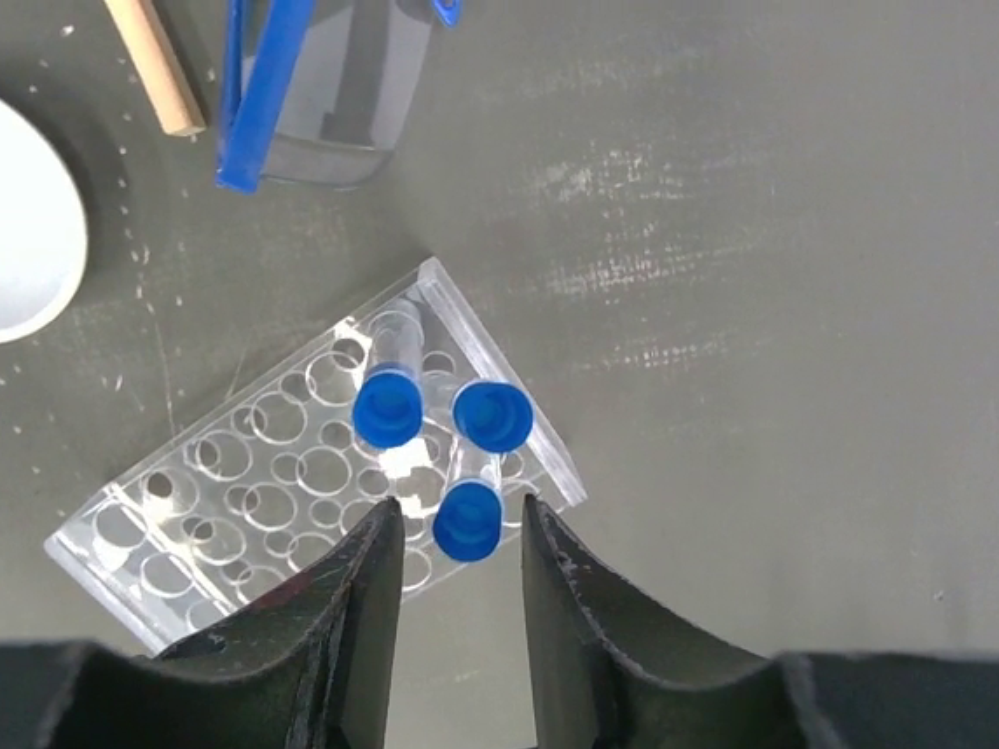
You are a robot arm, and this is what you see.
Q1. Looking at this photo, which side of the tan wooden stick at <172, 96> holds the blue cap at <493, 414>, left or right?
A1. Right.

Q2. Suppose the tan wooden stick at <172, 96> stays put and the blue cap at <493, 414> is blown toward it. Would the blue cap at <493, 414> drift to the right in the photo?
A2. No.

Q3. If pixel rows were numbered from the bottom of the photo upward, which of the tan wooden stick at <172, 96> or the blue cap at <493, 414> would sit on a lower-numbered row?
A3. The blue cap.

